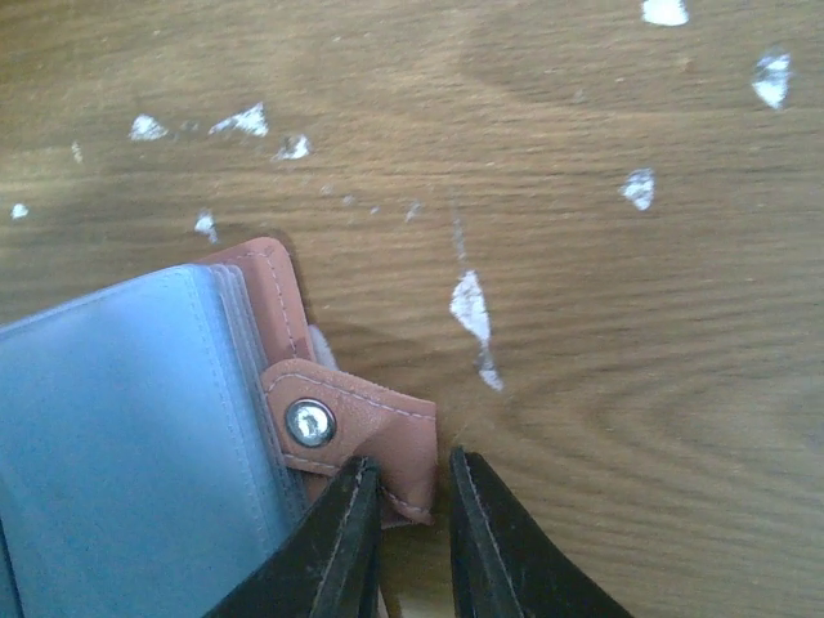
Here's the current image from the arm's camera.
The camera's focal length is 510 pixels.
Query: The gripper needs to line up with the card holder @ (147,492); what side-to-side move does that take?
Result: 5.0 centimetres to the left
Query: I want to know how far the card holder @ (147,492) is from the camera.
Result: roughly 9.2 centimetres
